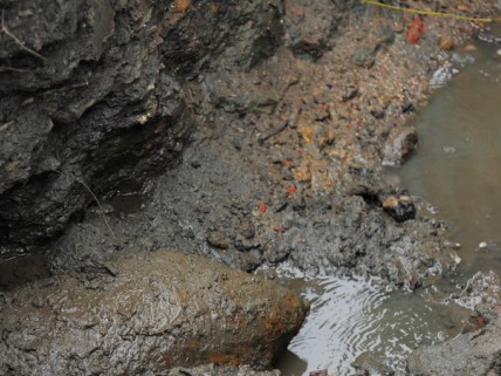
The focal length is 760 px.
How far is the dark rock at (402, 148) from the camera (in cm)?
522.3
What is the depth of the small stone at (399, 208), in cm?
489.8
